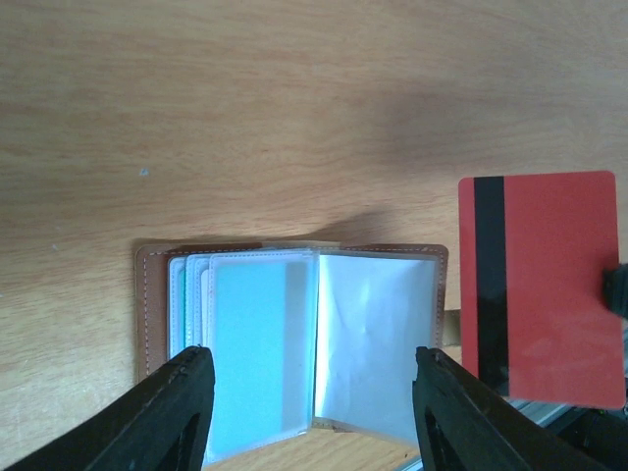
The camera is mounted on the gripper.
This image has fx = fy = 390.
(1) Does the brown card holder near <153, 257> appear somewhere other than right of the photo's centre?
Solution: Yes.
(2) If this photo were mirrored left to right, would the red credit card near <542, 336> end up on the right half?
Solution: No.
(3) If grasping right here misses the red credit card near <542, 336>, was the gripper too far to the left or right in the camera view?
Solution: Left.
